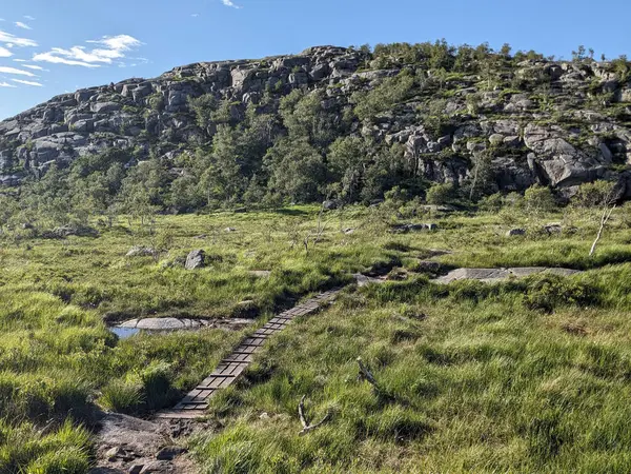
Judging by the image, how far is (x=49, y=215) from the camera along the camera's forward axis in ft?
197

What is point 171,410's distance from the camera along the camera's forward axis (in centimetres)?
664

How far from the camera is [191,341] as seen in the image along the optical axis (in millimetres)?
9281

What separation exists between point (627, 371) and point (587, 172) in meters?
81.3

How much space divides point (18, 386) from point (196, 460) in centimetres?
367

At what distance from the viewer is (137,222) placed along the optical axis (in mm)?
62250

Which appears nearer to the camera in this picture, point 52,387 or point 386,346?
point 52,387

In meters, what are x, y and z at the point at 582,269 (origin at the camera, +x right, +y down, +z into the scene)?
(11.15, 1.34, 15.11)

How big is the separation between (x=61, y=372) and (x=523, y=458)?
26.7 ft

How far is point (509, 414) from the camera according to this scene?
19.2 feet

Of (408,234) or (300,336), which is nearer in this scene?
(300,336)

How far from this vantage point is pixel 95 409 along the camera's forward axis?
20.0 feet

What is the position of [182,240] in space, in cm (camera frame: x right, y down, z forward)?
(-1312, 36, 3562)

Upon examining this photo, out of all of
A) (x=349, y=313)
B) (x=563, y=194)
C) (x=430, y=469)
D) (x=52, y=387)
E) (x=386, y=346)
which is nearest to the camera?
(x=430, y=469)

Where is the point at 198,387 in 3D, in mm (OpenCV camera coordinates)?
(-2386, 3049, 7348)

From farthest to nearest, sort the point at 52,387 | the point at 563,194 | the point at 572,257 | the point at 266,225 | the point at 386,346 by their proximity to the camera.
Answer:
1. the point at 563,194
2. the point at 266,225
3. the point at 572,257
4. the point at 386,346
5. the point at 52,387

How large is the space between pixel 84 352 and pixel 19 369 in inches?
48.3

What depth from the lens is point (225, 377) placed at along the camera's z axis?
7.65 meters

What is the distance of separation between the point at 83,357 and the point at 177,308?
178 inches

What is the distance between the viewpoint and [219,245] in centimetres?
2839

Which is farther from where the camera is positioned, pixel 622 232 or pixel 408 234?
pixel 408 234

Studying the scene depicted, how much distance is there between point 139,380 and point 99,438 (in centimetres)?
169

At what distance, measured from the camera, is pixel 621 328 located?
375 inches
